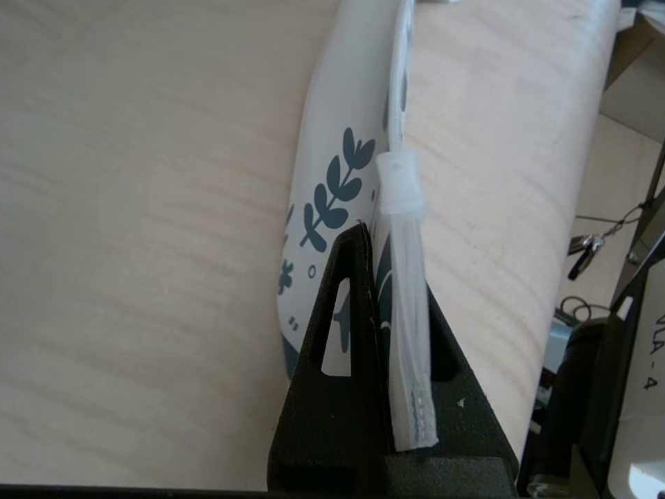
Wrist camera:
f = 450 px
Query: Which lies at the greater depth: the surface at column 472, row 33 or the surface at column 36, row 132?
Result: The surface at column 472, row 33
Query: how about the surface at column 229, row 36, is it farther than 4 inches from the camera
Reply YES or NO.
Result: YES
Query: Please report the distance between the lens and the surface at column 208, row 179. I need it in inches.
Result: Around 7.4 inches
